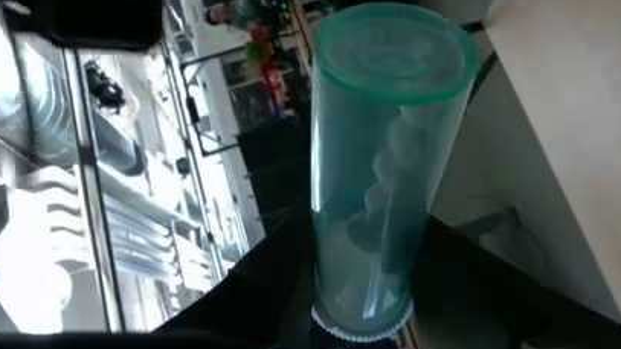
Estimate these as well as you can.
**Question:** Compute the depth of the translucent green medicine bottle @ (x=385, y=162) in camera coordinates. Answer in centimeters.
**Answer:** Around 7.7 cm.

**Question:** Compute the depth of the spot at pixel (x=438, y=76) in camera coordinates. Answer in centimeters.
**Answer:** Around 7.1 cm.

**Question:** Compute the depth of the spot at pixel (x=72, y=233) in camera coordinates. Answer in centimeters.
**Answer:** Around 338.0 cm.

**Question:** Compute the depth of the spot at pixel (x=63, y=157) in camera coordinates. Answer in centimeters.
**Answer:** Around 355.3 cm.

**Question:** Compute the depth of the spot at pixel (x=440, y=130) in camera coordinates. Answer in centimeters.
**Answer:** Around 7.4 cm.

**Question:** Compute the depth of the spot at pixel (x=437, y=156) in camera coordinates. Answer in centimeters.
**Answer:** Around 7.8 cm.

